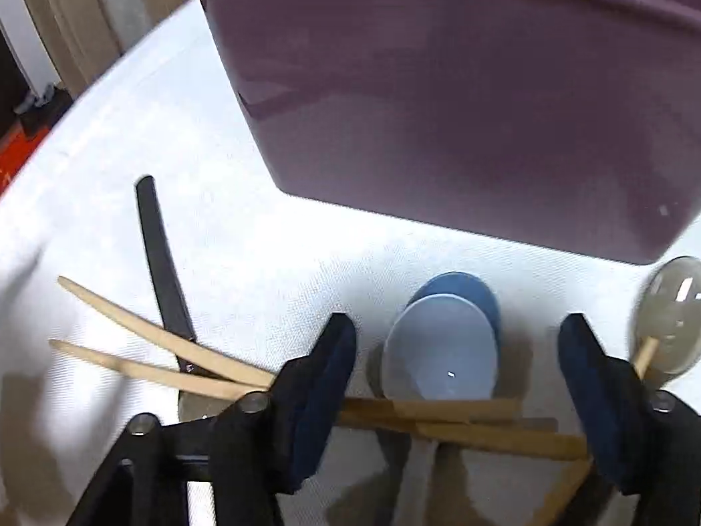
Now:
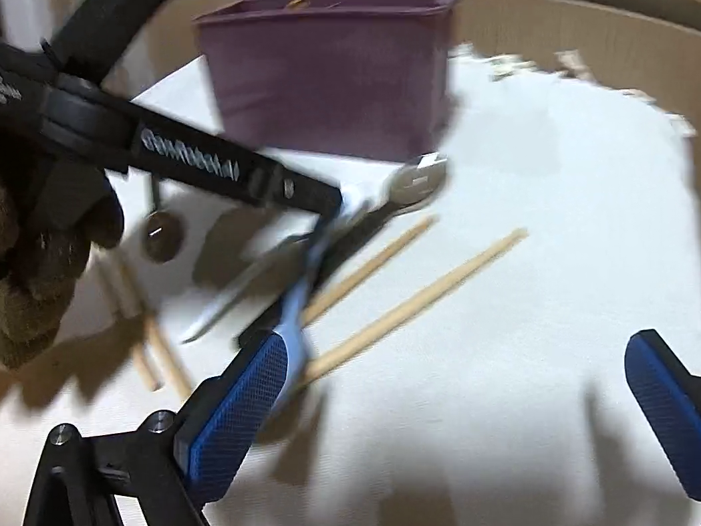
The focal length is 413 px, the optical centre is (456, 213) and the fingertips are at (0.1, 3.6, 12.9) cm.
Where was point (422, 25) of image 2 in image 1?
out of view
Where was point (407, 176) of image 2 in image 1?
[664, 313]
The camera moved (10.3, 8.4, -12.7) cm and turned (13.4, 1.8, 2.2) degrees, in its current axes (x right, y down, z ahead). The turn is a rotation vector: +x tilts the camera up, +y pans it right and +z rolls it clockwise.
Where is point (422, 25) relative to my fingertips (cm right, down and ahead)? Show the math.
Match in image 1: out of view, so can't triangulate
Depth ≈ 21.2 cm
Right of the camera ≈ -1.9 cm
Down from the camera ≈ -10.5 cm
From the fingertips = (right, down, depth) - fingertips = (-1.9, -10.5, 21.2) - (0.1, 3.6, 12.9) = (-2.0, -14.1, 8.3) cm
Between the fingers? no
